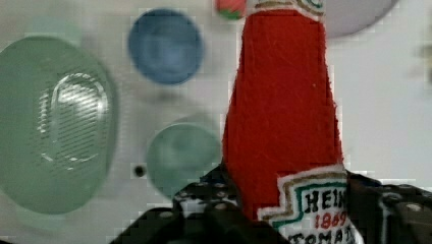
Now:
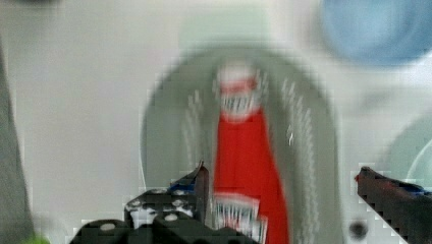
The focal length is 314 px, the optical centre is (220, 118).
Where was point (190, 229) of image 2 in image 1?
on the gripper
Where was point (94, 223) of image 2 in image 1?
on the gripper
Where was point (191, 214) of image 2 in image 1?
on the gripper
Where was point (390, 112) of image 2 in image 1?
out of view
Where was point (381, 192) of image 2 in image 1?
on the gripper
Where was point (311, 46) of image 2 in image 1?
out of view
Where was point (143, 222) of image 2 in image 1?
on the gripper
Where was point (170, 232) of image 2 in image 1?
on the gripper
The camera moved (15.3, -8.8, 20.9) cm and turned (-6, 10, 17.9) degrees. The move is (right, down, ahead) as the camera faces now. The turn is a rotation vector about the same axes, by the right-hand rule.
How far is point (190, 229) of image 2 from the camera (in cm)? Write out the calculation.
Match in image 1: it moves with the camera, so can't triangulate
Depth ≈ 9.6 cm
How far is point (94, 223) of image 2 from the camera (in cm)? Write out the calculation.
Match in image 1: it moves with the camera, so can't triangulate
Depth ≈ 9.9 cm
